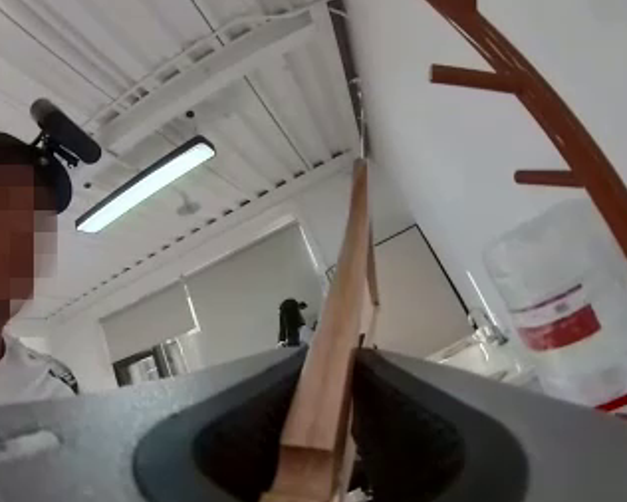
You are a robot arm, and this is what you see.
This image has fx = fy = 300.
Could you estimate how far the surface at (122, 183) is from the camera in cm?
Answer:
220cm
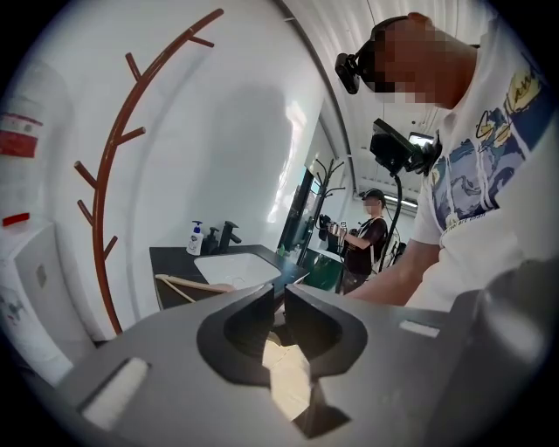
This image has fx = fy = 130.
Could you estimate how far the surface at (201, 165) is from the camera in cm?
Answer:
56cm
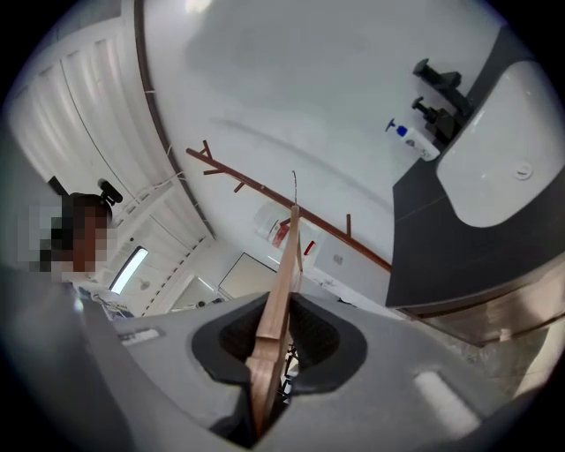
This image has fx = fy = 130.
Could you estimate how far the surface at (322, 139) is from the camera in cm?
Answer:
48cm
